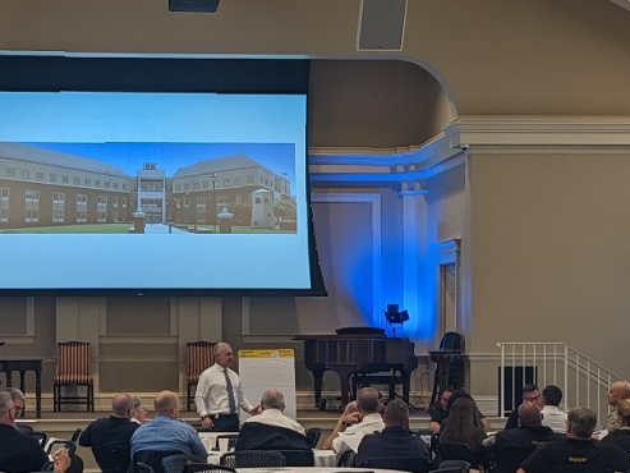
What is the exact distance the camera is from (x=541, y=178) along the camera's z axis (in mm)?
15757

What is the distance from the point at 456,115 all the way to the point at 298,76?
270cm

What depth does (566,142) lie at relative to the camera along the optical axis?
15.7m

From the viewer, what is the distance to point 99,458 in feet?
34.4

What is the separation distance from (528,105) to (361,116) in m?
3.55

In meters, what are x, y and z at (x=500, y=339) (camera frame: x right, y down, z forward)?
(1.74, 0.97, 15.72)

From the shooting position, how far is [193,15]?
1563 cm

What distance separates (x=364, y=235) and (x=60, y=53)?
4763 mm

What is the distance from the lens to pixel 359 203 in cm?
1900

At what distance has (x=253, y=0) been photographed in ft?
51.5

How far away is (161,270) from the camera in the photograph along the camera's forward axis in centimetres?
1765

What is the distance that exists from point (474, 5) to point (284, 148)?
297 cm

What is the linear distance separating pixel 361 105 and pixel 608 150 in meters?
3.99

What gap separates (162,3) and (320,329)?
4746 mm

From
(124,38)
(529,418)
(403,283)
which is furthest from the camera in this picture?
(403,283)

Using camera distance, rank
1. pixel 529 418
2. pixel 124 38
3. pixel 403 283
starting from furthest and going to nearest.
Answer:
pixel 403 283 > pixel 124 38 > pixel 529 418

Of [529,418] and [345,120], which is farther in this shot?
[345,120]

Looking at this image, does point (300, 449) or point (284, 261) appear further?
point (284, 261)

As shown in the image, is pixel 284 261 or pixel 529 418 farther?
pixel 284 261

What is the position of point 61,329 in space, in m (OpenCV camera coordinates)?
(-2.71, 0.99, 18.12)

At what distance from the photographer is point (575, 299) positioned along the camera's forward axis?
51.9ft

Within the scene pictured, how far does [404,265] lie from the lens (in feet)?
61.8

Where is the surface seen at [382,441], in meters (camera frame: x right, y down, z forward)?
(0.38, 1.15, 9.41)
